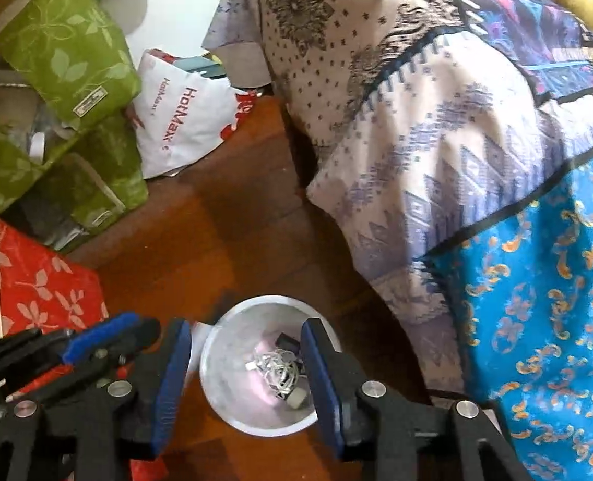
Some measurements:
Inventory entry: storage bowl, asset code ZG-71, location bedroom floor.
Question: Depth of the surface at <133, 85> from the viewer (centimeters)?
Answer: 44cm.

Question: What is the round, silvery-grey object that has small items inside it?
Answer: It is an open bowl-like container.

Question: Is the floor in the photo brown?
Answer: Yes, it is.

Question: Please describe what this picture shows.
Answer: The picture shows a gripper above a round container of small items on a brown wooden floor, with patterned fabric on the right and green and red patterned storage items and a white bag on the left.

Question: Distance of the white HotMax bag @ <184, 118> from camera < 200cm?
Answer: Yes.

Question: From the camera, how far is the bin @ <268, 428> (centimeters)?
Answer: 36cm.

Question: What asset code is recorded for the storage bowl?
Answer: The recorded asset code is ZG-71.

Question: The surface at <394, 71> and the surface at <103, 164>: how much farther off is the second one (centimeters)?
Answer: 43cm.

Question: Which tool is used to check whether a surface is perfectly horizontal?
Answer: A spirit level.

